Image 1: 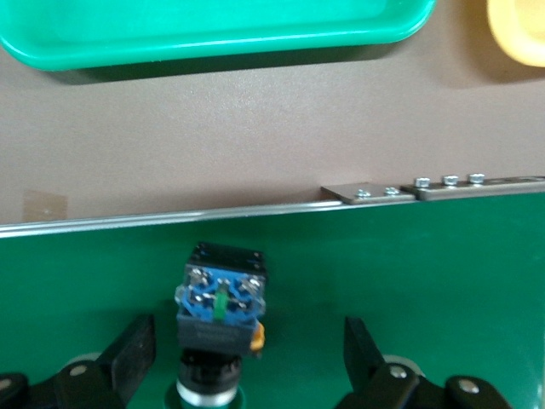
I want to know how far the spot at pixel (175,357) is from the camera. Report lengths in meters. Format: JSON {"result_m": 0.169}
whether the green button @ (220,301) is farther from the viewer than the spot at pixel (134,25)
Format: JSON {"result": false}
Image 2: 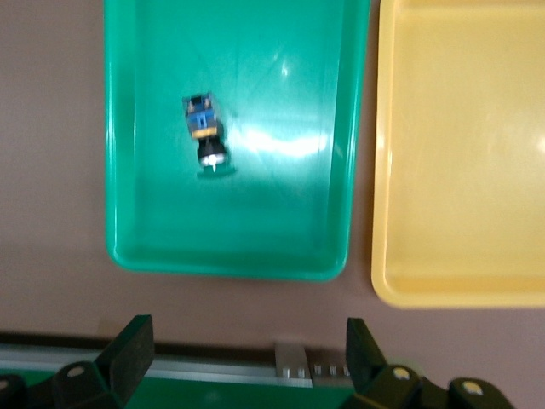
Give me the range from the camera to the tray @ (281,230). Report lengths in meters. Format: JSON {"result_m": 0.363}
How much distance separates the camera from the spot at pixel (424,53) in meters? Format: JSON {"result_m": 0.338}
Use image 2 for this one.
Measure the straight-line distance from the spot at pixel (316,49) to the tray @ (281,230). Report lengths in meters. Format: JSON {"result_m": 0.193}
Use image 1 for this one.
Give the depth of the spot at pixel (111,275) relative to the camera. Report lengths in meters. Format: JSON {"result_m": 0.160}
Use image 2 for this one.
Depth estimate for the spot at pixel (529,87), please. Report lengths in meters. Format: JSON {"result_m": 0.343}
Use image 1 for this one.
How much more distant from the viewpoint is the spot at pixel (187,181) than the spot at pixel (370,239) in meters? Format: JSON {"result_m": 0.063}
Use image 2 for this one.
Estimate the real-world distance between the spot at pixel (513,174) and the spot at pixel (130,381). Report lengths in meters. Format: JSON {"result_m": 0.403}
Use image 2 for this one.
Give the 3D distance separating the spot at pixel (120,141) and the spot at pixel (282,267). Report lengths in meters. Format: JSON {"result_m": 0.213}
